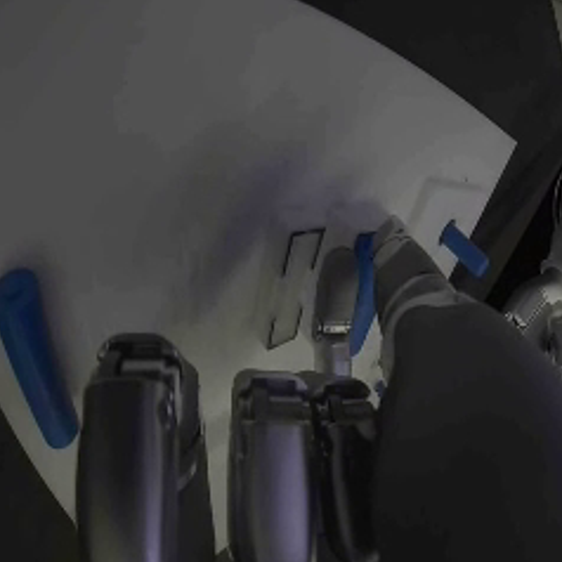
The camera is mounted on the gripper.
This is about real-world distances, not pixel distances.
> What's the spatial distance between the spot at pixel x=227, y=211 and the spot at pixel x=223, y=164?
1.5 cm
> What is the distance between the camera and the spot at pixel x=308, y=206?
14.1 cm
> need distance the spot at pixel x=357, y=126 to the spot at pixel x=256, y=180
5.0 cm
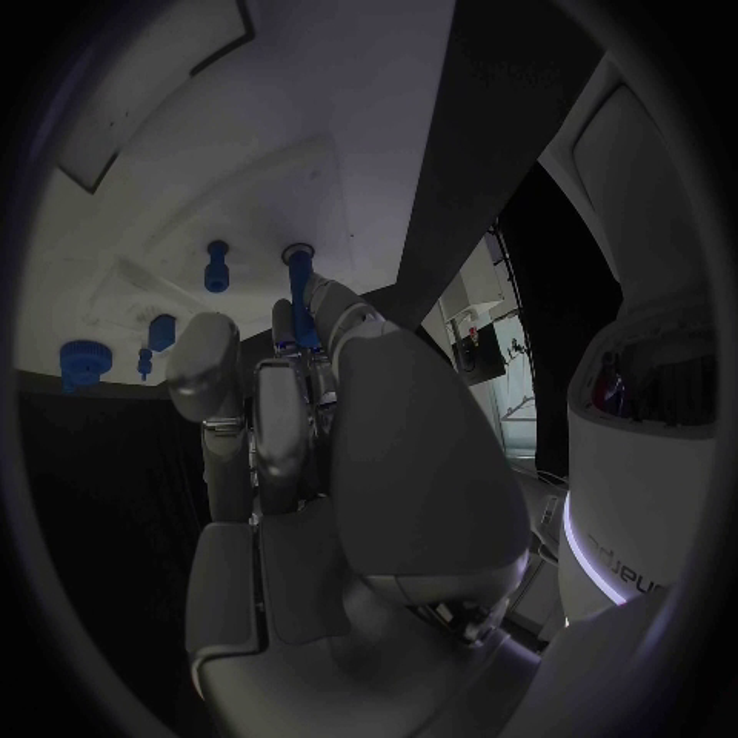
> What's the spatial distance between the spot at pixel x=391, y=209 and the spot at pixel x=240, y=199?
9.1 cm
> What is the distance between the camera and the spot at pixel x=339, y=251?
13.7 cm
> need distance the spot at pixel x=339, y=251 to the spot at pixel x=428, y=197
6.8 cm
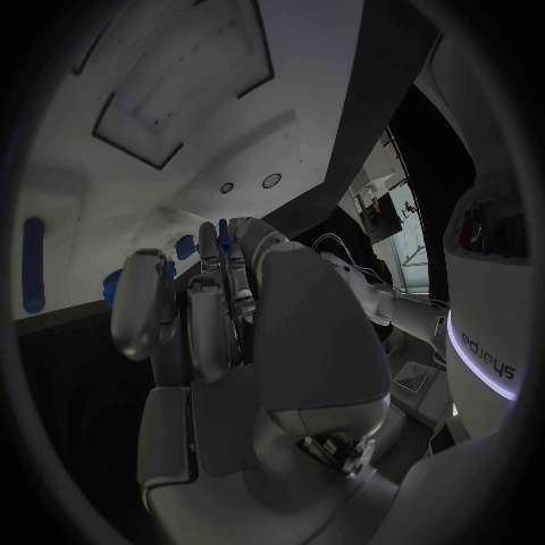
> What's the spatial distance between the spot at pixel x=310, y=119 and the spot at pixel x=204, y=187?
9.8 cm
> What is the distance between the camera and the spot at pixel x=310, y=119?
9.7 cm
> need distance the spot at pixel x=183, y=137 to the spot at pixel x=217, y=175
5.4 cm
